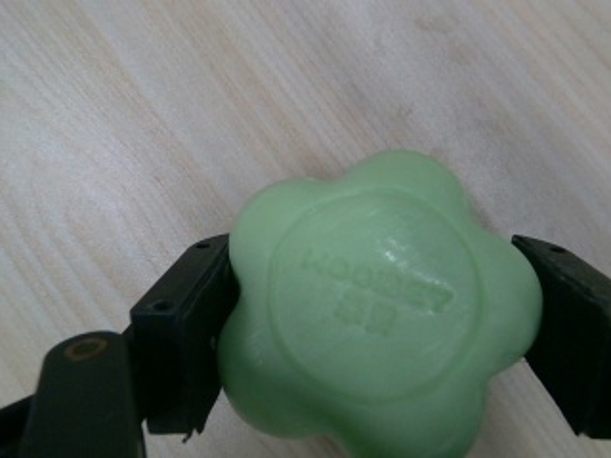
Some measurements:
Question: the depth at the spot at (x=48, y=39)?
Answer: approx. 12 cm

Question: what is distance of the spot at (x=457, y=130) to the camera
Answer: approx. 12 cm

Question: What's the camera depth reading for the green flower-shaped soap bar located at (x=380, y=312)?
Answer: approx. 7 cm

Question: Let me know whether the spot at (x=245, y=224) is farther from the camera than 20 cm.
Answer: no

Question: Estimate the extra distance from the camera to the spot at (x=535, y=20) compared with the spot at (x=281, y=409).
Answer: approx. 5 cm

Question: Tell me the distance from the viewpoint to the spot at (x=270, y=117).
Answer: approx. 12 cm

